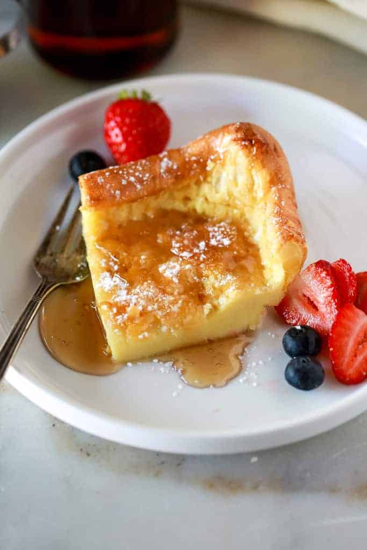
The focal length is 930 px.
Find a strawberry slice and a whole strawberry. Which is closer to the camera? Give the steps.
Strawberry slice: at (312, 298), depth: about 37.2 cm
Whole strawberry: at (135, 127), depth: about 44.1 cm
Compare the depths: 37.2 < 44.1
Closer to the camera: strawberry slice
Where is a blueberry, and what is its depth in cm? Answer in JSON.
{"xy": [304, 373], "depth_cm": 34.8}
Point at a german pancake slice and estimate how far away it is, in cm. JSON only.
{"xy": [191, 241], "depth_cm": 39.6}
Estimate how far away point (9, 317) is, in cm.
37.4
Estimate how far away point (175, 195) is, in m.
0.414
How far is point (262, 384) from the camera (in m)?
0.358
